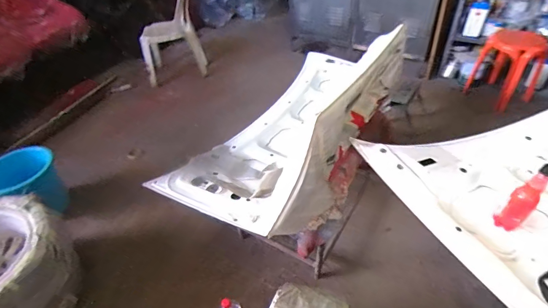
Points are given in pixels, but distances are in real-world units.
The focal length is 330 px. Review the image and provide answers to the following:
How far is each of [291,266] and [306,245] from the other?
1.484ft

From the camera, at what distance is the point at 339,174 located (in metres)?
1.265

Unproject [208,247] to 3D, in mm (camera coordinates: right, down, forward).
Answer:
(-364, 517, 1830)

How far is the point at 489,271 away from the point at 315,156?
490 mm

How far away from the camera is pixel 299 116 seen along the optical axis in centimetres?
160.1

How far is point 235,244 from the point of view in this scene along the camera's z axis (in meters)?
1.785

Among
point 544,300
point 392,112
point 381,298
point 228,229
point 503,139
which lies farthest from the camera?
point 392,112

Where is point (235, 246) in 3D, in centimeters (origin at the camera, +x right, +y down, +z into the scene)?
(-21.0, 49.7, 178.4)

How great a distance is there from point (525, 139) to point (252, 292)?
129.3cm

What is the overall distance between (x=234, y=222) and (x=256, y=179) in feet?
0.637

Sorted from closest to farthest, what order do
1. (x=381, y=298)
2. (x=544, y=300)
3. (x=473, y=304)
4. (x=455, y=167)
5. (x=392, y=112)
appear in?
(x=544, y=300), (x=455, y=167), (x=473, y=304), (x=381, y=298), (x=392, y=112)

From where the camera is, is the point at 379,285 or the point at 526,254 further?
the point at 379,285

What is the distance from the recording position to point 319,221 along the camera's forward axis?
1.189 m

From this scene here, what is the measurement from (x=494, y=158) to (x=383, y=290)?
86.5cm

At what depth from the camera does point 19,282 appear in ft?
3.946

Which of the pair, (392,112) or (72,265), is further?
(392,112)

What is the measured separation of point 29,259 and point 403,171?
135.3 cm

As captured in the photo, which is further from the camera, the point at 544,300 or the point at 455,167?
the point at 455,167

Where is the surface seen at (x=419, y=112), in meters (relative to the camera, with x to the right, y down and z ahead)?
(1.057, -0.302, 2.414)

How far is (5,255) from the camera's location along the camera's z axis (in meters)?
1.580

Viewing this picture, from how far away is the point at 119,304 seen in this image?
5.143ft

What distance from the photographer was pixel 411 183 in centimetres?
90.1

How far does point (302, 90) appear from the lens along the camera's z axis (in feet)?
5.780
